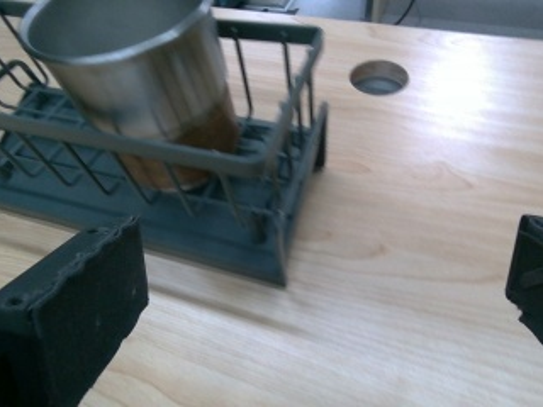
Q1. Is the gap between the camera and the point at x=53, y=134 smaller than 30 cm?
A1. Yes.

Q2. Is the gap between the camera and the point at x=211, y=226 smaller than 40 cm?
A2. Yes.

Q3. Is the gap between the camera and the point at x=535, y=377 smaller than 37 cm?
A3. Yes.

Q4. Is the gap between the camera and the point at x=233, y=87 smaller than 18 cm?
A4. No.

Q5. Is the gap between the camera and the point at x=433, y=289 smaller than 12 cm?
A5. No.

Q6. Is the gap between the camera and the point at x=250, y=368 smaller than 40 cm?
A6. Yes.

